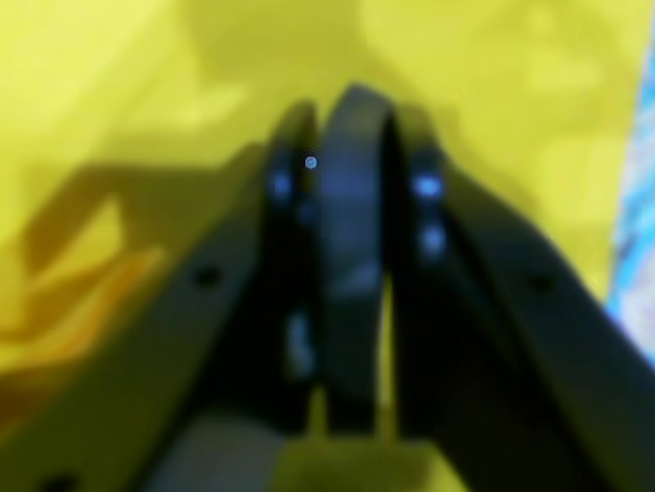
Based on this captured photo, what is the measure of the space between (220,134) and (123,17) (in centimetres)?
3.1

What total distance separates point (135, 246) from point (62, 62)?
0.041 meters

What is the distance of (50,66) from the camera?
0.527 ft

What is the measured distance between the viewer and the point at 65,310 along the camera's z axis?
0.170 m

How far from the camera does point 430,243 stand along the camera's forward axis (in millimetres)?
93

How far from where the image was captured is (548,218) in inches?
8.42

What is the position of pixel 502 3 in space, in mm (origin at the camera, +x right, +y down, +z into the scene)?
(45, -62, 196)

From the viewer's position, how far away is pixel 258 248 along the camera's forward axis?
0.298 ft

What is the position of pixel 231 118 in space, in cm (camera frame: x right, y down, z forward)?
(-2.1, -2.9, 17.5)

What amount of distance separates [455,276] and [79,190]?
4.05 inches

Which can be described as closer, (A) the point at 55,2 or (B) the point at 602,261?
(A) the point at 55,2

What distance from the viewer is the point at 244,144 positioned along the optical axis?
0.177 m

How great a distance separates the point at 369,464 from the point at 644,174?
4.52 inches

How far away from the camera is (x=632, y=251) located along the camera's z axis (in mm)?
229

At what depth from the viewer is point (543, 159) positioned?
209mm

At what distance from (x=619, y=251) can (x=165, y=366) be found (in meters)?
0.183

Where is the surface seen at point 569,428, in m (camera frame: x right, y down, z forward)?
(0.020, 0.015, 0.065)

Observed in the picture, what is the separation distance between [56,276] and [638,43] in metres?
0.166

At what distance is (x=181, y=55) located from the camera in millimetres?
169
